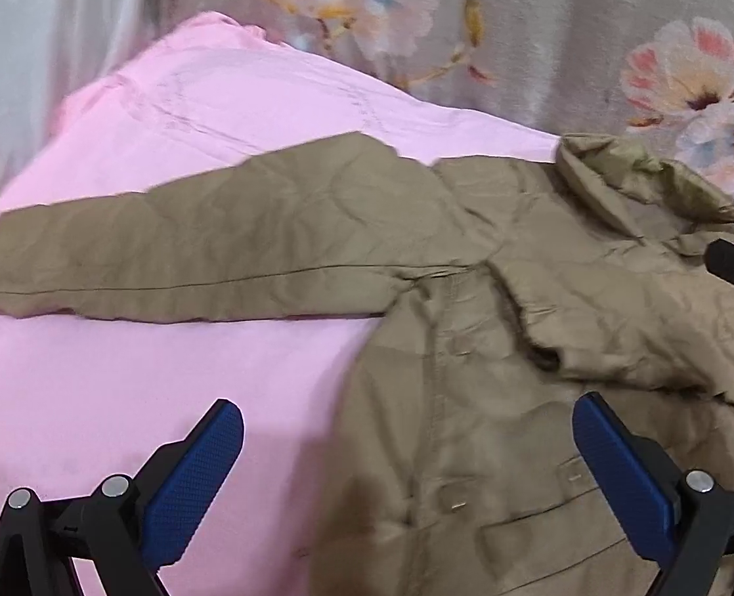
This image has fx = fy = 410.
distance from camera to the point at (201, 279) (millimetres)?
=> 260 millimetres
i need the depth for the pink sheet at pixel (110, 380)
Use millimetres. (Use "not visible" if it's out of view.)
=> 206 millimetres
Give a pixel on a khaki quilted jacket, and its distance along the optical axis in millimetres. (Use "not visible" if it's out of view.)
=> (536, 380), 217 millimetres
